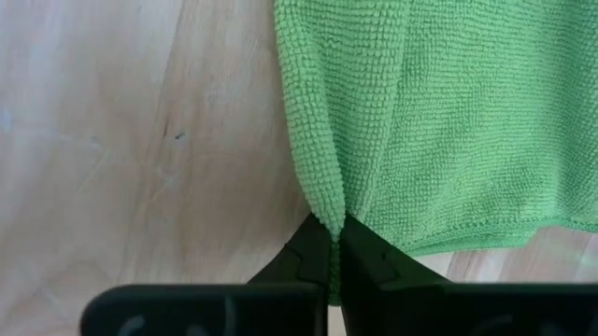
In this camera frame, the fingers aim at the green towel at [441, 89] once they move up.
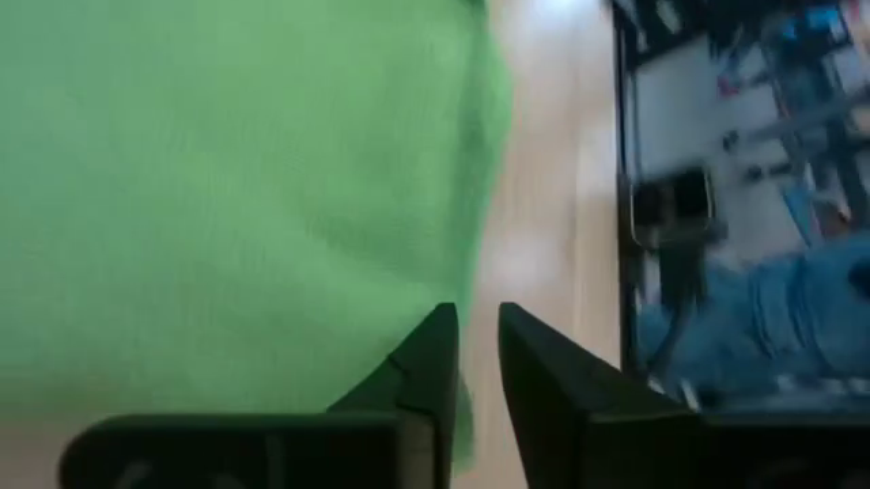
In this camera frame, the fingers aim at the green towel at [252, 140] once they move up.
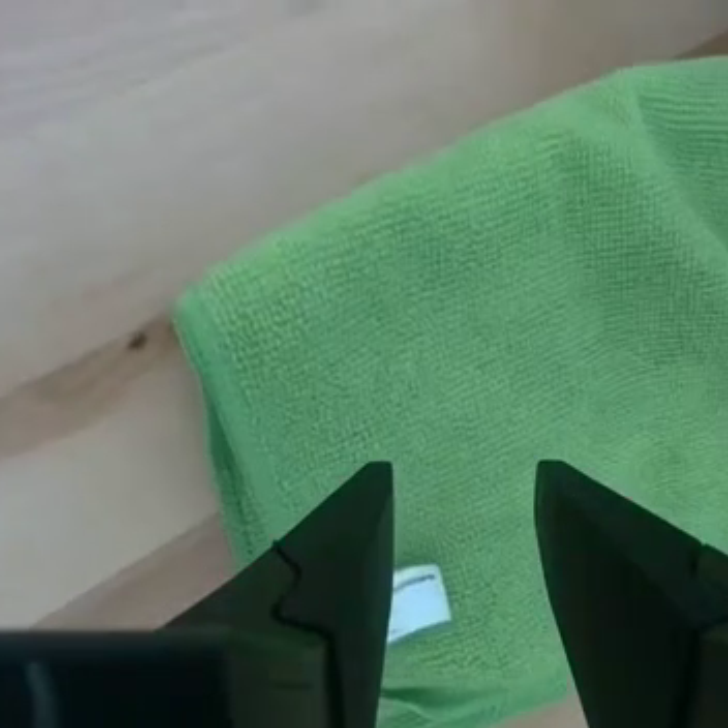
In this camera frame, the fingers aim at the white tag at [422, 611] once they move down.
